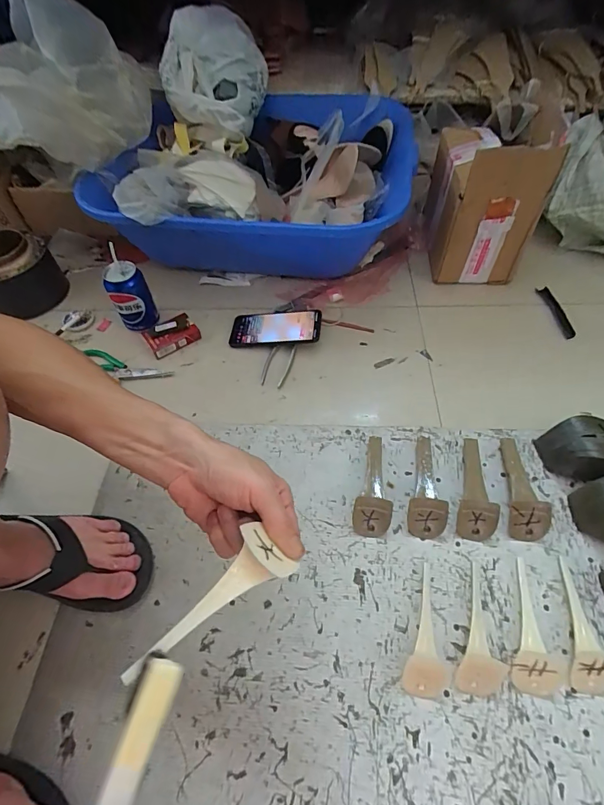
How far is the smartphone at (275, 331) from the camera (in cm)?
73.1
